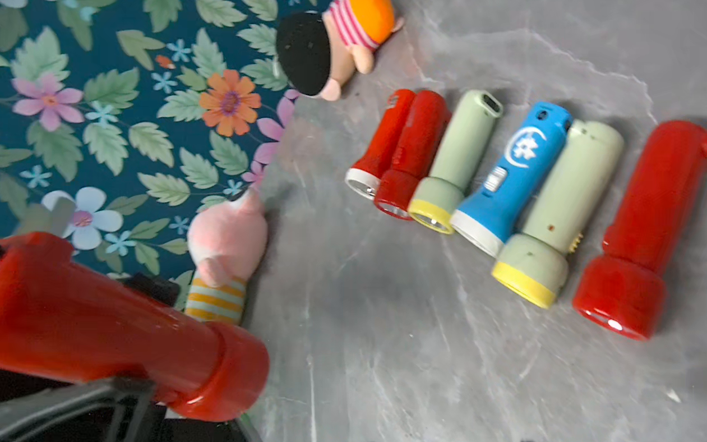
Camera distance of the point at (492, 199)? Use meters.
0.265
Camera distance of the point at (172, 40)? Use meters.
0.668
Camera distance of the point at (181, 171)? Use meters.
0.704
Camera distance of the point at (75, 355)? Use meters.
0.151
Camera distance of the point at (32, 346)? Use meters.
0.143
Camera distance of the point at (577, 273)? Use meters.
0.232
